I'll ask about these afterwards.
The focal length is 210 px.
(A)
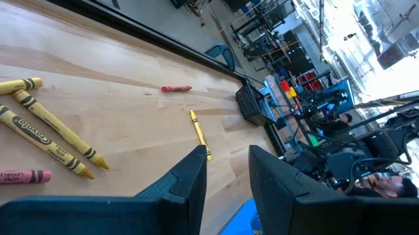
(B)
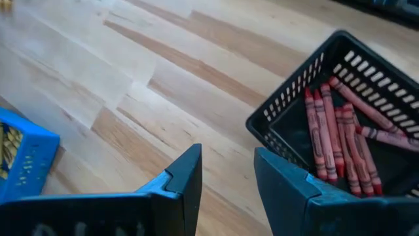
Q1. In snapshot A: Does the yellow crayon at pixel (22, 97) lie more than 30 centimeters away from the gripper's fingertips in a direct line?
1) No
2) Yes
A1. 1)

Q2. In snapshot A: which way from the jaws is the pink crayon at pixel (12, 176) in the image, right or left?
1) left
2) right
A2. 1)

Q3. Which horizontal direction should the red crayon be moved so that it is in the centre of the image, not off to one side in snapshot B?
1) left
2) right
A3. 1)

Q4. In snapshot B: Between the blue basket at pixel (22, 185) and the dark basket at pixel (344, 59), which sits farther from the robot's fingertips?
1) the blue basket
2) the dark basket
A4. 1)

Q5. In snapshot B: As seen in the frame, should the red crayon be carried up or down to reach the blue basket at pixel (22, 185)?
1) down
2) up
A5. 1)

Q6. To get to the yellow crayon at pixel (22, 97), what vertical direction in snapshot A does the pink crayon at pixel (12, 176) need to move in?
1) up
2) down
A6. 1)

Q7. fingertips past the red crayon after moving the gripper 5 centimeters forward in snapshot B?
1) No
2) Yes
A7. 1)

